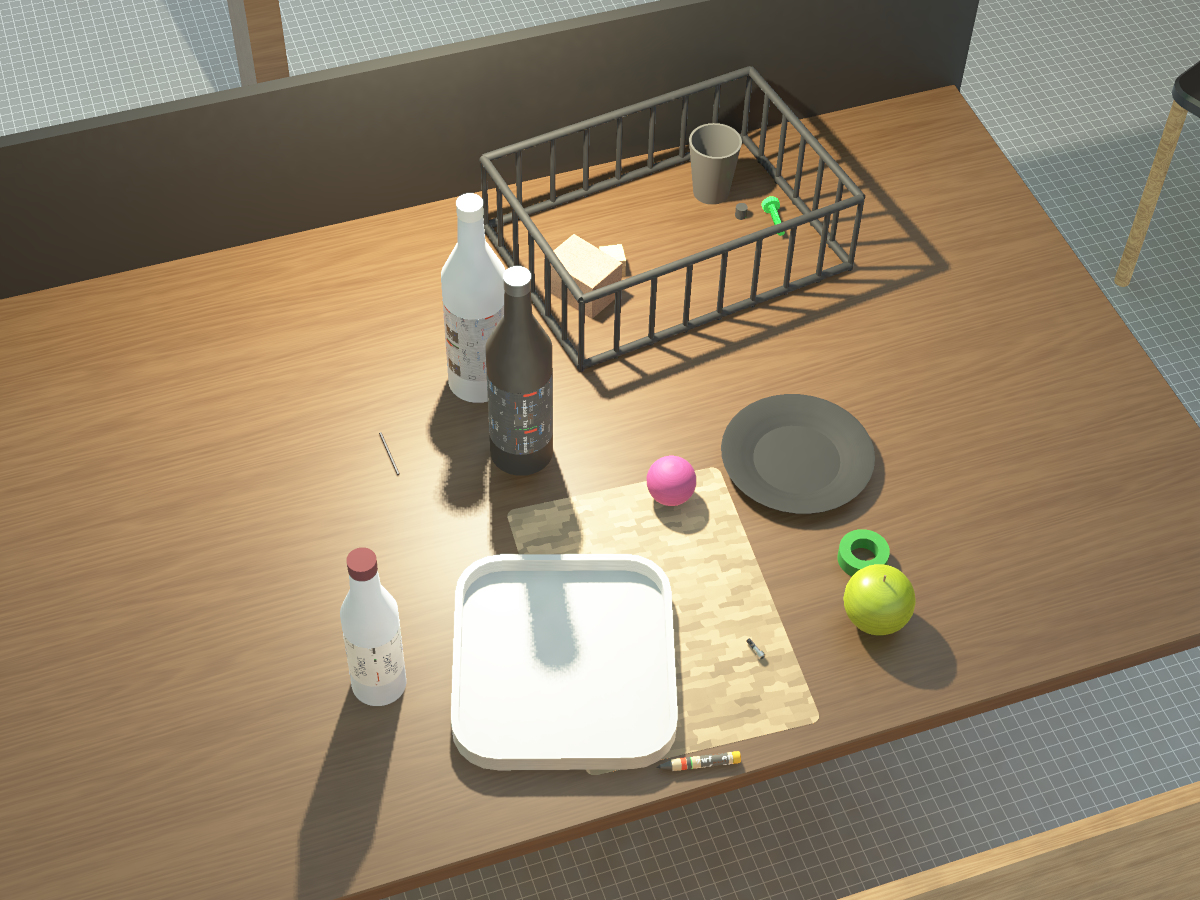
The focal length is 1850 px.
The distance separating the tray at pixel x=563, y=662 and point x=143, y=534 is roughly 0.52m.
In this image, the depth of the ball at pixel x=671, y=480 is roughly 2.15m.
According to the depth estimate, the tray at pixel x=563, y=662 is 2.05m from the camera.
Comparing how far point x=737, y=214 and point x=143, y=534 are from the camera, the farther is point x=737, y=214.
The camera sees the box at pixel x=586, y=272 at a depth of 2.35m.
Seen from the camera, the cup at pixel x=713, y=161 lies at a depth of 2.44m.
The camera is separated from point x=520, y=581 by 2.11m.
